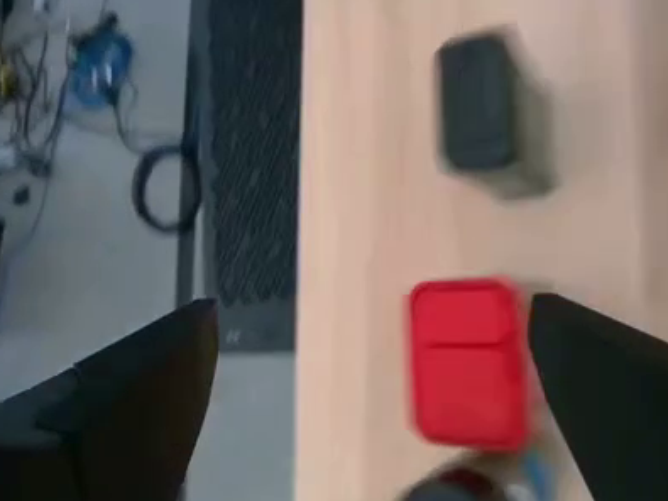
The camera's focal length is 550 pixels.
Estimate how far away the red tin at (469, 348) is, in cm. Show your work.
Real size ~ 6.5 cm
Opposite edges: (467, 278), (473, 447)
Size in pixels = sqrt((473 - 467)**2 + (447 - 278)**2) = 169 px
Depth = focal length * real size / size in pixels = 550 * 6.5 / 169 = 21.2 cm
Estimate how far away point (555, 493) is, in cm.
26.2
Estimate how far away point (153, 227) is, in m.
1.694
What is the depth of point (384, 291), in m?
0.324
